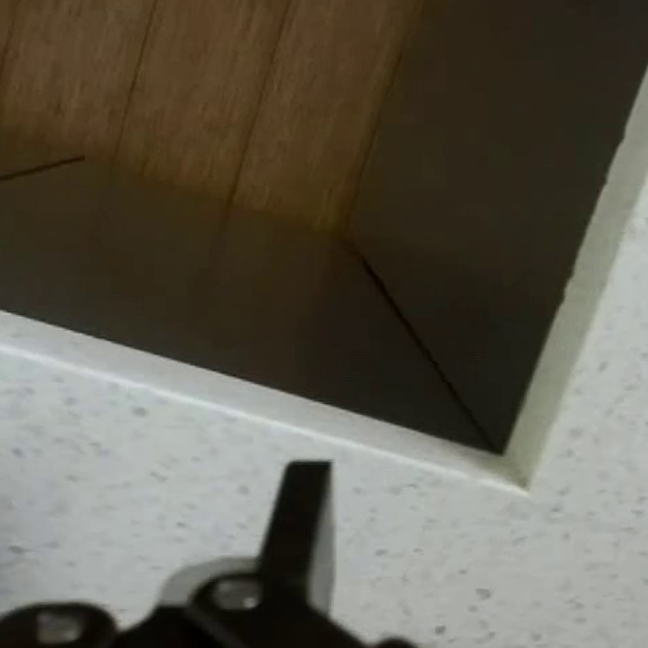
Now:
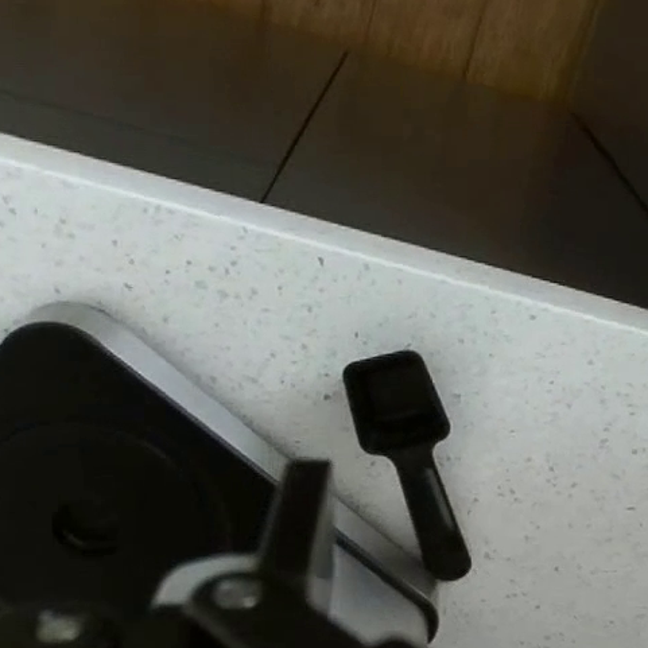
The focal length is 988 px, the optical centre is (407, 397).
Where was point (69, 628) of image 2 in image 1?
on the gripper
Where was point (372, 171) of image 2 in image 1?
[14, 245]
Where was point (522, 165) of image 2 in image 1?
[256, 269]
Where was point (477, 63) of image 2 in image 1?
[244, 187]
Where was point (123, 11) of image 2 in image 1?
out of view
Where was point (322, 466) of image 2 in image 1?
on the gripper
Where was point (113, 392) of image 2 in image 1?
out of view
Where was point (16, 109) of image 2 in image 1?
out of view
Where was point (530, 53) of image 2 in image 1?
[303, 179]
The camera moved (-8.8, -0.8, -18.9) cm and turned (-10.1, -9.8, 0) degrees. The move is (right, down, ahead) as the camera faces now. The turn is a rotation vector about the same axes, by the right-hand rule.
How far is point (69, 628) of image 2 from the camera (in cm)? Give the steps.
Same point in image 1: it moves with the camera, so can't triangulate
Depth by eye: about 10.7 cm
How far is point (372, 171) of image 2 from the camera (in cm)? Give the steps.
Same point in image 1: (14, 245)
Lens distortion: small
Without the rotation = (14, 245) rotated by (10.1, 9.8, 0) degrees = (187, 72)
Shift in x = 187 - 372 = -185 px
Pixels from centre = 187 - 407 = -220 px
Depth = (focal length * move right - pixels from centre * move ahead) / shift = (988 * (-8.8) - (-220) * (-18.9)) / (-185) = (-8694.4 - 4158) / (-185) = -12852.4 / (-185) = 69.5 cm
